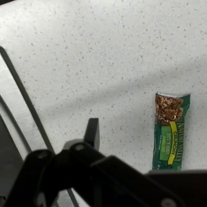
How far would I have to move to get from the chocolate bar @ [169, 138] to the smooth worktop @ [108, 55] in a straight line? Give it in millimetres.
143

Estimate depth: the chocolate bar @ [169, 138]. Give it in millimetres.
292

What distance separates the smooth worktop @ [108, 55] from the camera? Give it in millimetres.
286

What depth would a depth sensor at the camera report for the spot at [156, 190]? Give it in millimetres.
74

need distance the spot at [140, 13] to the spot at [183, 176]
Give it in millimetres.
237

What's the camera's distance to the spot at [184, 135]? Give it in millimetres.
319

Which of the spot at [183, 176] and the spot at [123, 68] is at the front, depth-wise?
spot at [183, 176]

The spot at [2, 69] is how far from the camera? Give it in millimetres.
287

